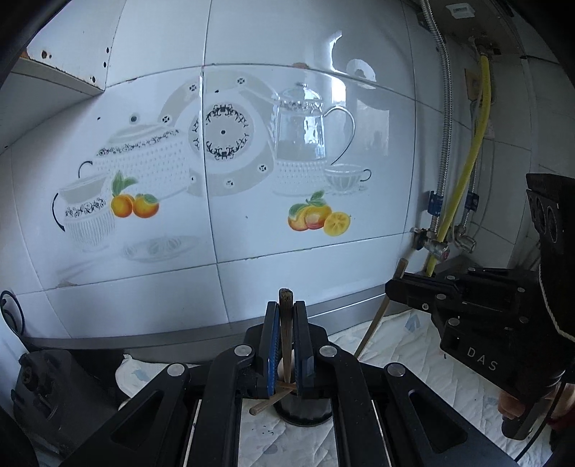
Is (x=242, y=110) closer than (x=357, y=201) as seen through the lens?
Yes

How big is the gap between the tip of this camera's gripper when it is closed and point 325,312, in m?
0.24

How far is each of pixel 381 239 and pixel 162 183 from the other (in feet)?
1.12

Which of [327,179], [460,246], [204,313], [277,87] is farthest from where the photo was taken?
[460,246]

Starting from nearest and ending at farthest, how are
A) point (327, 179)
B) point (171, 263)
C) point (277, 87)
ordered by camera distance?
1. point (277, 87)
2. point (171, 263)
3. point (327, 179)

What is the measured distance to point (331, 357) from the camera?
0.07 m

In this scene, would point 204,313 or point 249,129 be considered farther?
point 204,313

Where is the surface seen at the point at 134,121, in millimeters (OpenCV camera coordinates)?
(-170, -141, 169)

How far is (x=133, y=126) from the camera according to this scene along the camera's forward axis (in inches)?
6.72

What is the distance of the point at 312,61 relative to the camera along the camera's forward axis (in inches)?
7.91

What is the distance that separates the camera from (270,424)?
0.26m

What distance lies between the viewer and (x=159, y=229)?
9.17 inches

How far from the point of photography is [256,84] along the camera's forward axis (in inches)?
7.81

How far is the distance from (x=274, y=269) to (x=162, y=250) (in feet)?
0.51

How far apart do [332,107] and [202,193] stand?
19.6 cm

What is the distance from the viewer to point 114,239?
214 millimetres

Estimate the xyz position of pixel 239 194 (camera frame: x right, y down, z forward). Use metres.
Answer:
(-0.057, -0.066, 0.251)

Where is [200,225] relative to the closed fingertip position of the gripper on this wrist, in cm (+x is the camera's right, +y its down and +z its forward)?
(-10.5, -6.4, 12.0)

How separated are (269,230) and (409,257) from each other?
309mm

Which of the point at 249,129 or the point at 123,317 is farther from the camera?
the point at 123,317

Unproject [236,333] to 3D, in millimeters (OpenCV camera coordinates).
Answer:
(-78, 126, 310)

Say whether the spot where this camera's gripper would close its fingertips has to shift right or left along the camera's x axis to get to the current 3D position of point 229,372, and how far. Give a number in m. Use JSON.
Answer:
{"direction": "left", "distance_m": 0.018}

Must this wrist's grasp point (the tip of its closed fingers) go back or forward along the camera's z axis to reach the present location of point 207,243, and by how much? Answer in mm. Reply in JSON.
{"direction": "forward", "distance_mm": 132}

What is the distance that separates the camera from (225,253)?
10.90 inches

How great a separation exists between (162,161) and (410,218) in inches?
15.97

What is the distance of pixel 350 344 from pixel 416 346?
15.6 cm

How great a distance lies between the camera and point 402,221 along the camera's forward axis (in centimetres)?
36.2
